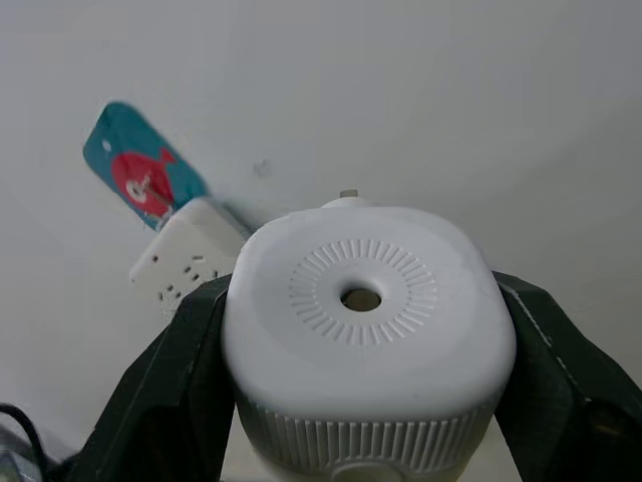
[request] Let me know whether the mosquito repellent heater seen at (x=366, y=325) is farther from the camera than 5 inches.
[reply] no
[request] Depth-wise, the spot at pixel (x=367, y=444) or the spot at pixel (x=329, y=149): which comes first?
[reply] the spot at pixel (x=367, y=444)
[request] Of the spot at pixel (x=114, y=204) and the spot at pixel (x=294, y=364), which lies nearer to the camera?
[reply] the spot at pixel (x=294, y=364)
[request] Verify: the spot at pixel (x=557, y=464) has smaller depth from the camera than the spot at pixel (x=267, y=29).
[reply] yes
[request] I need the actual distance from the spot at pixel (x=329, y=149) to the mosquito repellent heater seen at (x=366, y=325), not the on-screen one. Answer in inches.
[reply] roughly 7 inches
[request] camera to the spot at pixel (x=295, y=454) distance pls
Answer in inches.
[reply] roughly 3 inches
